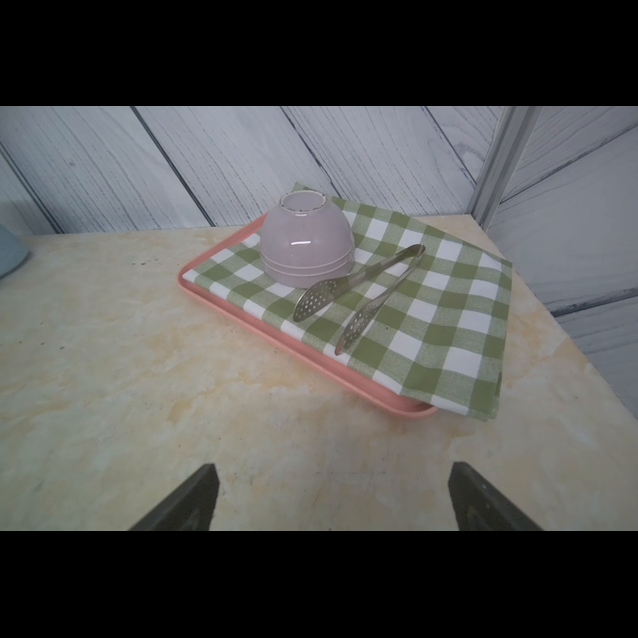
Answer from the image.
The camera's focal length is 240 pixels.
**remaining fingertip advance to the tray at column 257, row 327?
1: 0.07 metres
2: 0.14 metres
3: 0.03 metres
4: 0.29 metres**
2

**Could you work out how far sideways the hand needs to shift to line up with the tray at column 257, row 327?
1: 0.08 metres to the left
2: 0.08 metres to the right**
1

